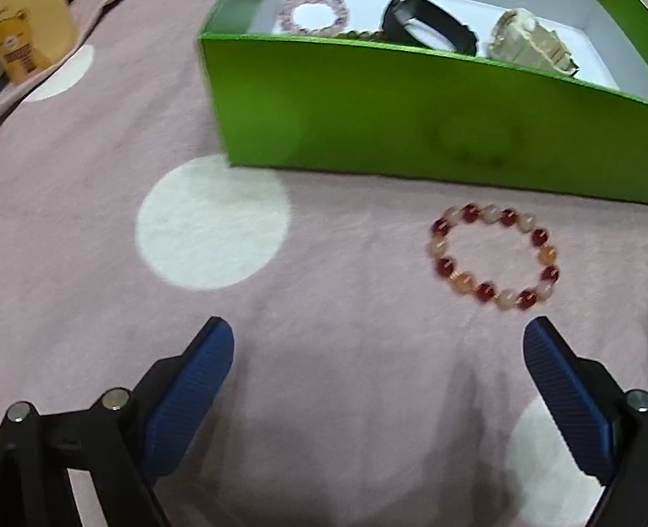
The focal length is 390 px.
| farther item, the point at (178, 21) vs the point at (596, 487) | The point at (178, 21) |
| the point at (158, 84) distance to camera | 20 cm |
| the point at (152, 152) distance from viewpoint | 18 cm |
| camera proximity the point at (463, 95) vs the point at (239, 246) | The point at (463, 95) |
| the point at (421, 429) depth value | 13 cm |
